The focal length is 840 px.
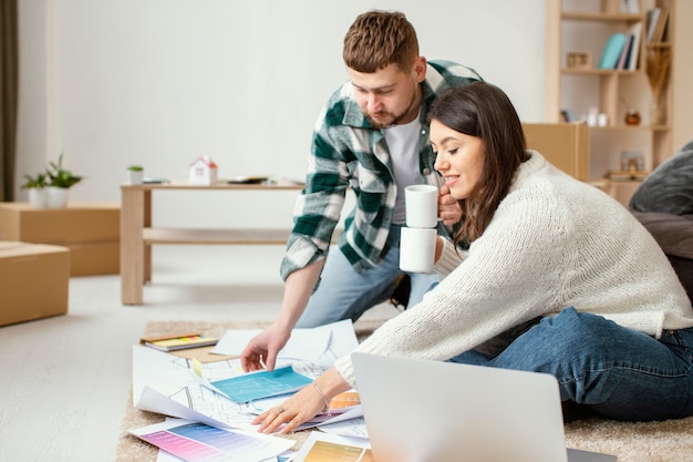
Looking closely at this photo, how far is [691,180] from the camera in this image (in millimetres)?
2406

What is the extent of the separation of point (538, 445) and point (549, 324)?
0.43 metres

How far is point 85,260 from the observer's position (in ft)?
13.2

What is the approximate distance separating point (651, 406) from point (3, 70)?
4282 millimetres

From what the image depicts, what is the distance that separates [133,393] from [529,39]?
445 cm

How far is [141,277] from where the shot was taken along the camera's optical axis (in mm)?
3303

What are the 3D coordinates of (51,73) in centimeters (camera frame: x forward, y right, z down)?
(512, -180, -96)

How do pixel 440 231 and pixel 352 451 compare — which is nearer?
pixel 352 451

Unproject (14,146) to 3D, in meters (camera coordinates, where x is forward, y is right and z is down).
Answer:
(4.94, -1.95, -0.50)

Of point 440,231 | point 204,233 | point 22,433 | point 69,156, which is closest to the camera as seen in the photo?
point 22,433

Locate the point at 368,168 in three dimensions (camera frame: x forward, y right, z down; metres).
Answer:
(2.14, 0.05, -0.16)

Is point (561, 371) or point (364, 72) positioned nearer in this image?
point (561, 371)

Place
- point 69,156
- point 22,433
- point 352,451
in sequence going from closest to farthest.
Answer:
1. point 352,451
2. point 22,433
3. point 69,156

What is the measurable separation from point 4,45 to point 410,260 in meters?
4.01

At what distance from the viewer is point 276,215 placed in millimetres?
5496

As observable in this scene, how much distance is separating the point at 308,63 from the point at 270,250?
4.01 feet

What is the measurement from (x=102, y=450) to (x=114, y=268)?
263 cm

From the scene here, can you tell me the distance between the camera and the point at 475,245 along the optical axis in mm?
1507

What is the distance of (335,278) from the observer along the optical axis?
248 centimetres

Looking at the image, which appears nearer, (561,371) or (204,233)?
(561,371)

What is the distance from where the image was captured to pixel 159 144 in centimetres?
530

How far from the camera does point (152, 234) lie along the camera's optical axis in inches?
136

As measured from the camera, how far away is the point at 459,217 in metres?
1.76
